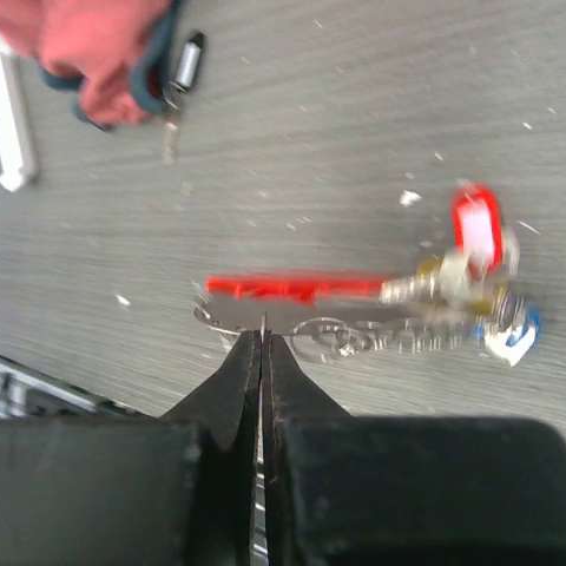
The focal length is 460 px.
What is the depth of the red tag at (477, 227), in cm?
23.5
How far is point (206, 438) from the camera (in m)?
0.04
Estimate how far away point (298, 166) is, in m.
0.31
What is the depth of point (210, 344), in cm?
36.6
